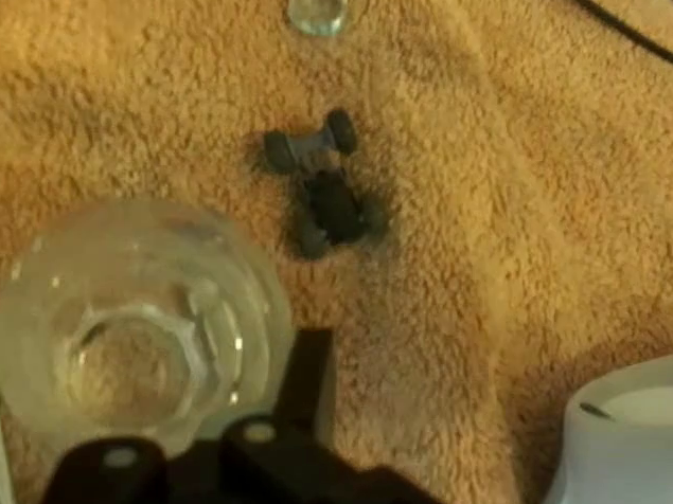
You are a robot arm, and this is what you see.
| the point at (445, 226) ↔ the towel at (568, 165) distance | 7.2cm |
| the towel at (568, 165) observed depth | 27.0cm |
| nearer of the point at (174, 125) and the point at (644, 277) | The point at (174, 125) |
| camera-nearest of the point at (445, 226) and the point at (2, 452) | The point at (2, 452) |
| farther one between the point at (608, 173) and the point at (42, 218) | The point at (608, 173) |
